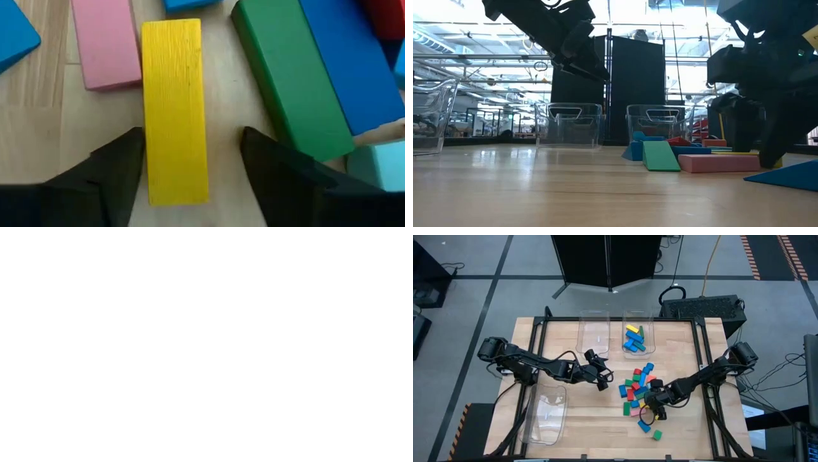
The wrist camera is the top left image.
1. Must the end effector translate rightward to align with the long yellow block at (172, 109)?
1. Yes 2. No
2. No
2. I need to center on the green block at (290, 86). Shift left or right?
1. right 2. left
1. right
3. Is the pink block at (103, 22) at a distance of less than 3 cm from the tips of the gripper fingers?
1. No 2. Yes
1. No
